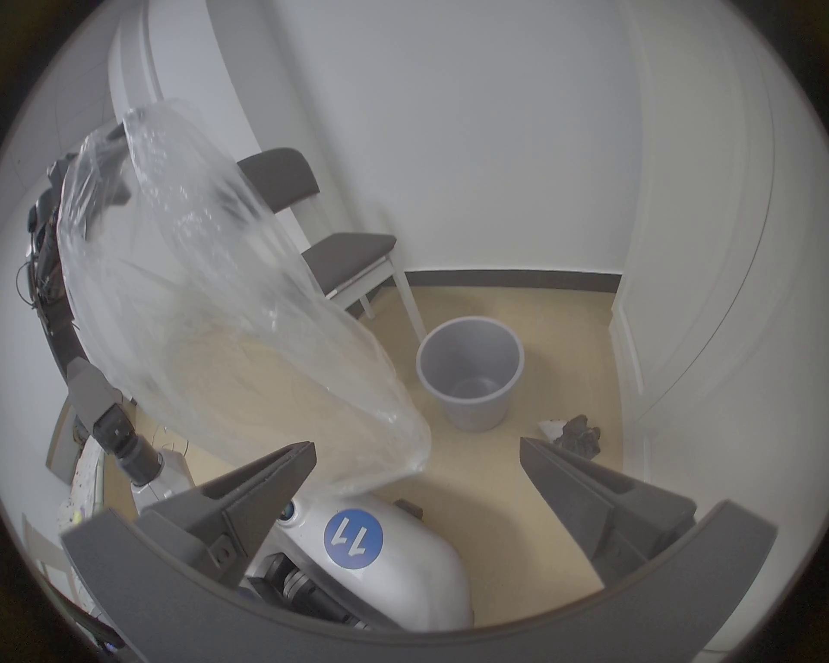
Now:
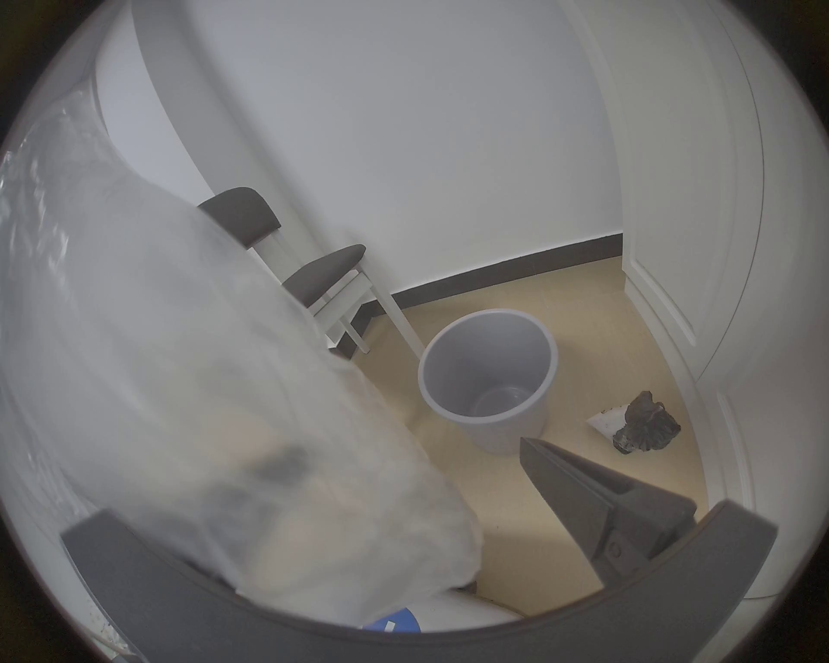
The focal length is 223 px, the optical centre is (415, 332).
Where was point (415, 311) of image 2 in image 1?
[422, 292]
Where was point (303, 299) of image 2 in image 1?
[339, 277]
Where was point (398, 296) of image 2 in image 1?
[410, 274]
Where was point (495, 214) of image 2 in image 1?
[516, 227]
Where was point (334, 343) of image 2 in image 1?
[345, 306]
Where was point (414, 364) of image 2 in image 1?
[412, 340]
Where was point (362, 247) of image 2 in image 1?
[393, 239]
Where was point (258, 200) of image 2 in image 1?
[303, 164]
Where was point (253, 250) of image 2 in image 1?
[289, 210]
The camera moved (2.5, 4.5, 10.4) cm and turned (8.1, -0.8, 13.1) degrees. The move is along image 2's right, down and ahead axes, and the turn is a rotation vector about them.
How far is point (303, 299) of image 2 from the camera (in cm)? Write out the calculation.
Same point in image 1: (339, 277)
Lens distortion: too large to triangulate
Estimated depth ~ 36.5 cm
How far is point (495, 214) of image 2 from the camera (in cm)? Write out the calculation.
Same point in image 1: (516, 227)
Lens distortion: too large to triangulate
Estimated depth ~ 67.7 cm
